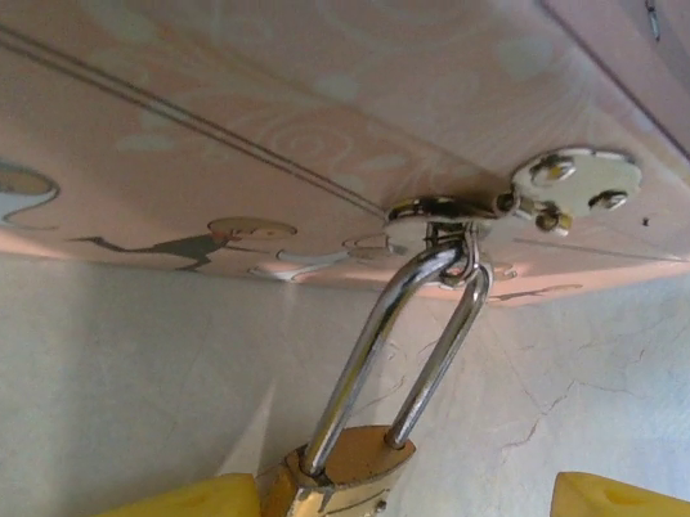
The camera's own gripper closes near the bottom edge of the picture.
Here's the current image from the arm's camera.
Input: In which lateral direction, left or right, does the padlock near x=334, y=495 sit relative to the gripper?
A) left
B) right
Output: A)
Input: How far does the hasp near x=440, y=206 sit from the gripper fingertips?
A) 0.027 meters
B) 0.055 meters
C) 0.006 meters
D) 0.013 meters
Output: B)
